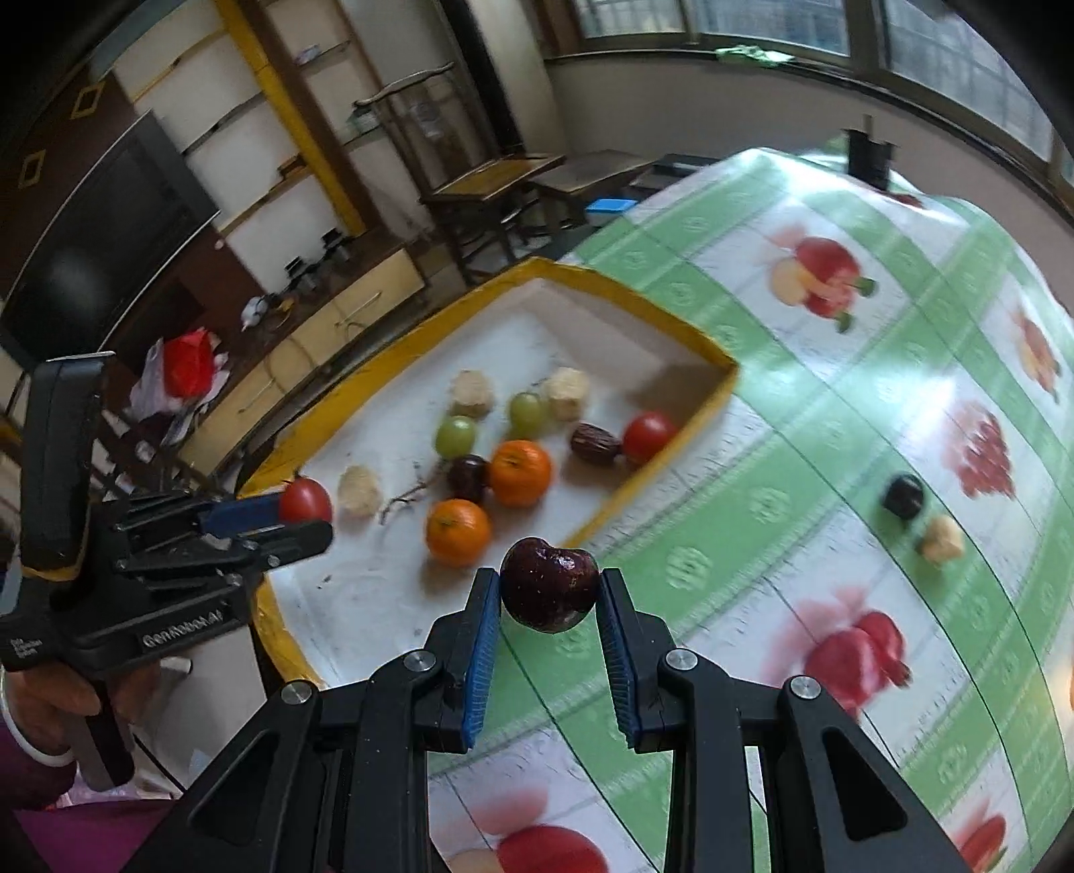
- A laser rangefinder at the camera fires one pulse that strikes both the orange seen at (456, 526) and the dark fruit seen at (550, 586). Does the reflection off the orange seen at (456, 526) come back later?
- Yes
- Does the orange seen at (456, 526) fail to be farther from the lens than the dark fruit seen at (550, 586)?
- No
